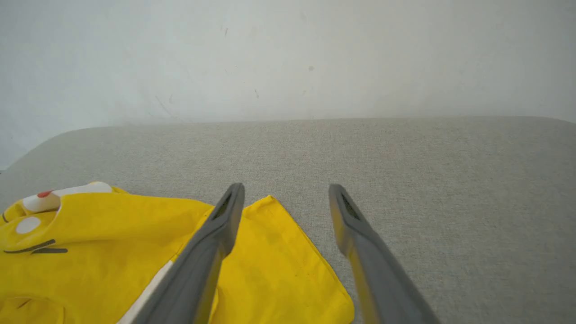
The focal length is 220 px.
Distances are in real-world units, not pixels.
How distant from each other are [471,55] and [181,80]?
1.858 feet

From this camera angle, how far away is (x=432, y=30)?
34.6cm

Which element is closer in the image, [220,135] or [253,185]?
[253,185]

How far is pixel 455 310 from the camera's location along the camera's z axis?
15.3 cm

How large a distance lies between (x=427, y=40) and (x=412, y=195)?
11.30 inches

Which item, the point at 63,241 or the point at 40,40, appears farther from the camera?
the point at 40,40

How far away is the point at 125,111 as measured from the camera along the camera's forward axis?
61.1cm

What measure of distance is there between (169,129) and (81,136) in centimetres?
23.4

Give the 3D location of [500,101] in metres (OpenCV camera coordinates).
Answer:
(0.402, -0.111, 0.399)

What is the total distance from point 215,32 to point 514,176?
1.623 feet

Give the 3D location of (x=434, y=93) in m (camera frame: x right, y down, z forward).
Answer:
(0.282, -0.129, 0.414)

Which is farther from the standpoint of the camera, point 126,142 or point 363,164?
point 126,142

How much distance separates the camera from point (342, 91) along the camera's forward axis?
0.450 metres

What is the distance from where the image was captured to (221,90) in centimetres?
50.4

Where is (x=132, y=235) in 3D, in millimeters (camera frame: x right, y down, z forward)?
(-136, 66, 195)

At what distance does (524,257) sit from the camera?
17.0 centimetres

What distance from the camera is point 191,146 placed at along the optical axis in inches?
13.99

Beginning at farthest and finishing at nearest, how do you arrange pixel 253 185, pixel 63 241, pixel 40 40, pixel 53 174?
pixel 40 40, pixel 53 174, pixel 253 185, pixel 63 241

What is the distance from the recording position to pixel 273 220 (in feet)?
0.720

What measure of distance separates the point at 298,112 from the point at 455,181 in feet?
1.110

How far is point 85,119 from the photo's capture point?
2.196ft

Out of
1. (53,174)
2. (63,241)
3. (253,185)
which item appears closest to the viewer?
(63,241)

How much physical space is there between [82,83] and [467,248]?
83.8cm
